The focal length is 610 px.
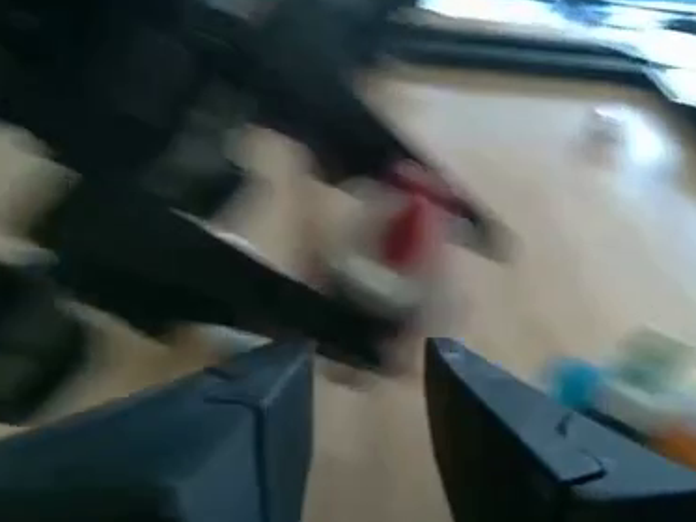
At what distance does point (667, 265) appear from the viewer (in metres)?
0.48

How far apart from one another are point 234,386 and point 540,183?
51.2 cm

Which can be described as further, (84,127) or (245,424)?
(84,127)

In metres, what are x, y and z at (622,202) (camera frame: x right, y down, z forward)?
(0.240, -0.052, 0.541)

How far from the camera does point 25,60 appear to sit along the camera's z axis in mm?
152

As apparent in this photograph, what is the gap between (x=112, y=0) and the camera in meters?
0.15

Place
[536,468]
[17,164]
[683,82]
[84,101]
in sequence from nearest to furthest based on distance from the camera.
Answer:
[536,468] < [84,101] < [17,164] < [683,82]

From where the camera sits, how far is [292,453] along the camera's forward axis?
0.268ft

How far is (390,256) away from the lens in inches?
5.15

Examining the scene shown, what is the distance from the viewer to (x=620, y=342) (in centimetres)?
41.1

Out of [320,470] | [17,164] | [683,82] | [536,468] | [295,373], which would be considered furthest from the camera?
[683,82]

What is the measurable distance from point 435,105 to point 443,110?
11mm

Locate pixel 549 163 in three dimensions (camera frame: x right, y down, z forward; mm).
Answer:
(188, -92, 576)

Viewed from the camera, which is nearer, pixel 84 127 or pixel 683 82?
pixel 84 127

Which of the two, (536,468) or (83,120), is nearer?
(536,468)

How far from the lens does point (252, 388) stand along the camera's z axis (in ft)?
0.26

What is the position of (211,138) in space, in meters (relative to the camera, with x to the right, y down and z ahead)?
(-0.040, -0.036, 0.175)

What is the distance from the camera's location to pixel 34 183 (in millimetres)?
454

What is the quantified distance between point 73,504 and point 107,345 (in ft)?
1.12

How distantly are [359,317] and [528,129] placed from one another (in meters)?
0.54

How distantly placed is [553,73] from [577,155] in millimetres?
185

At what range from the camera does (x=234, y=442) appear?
63mm
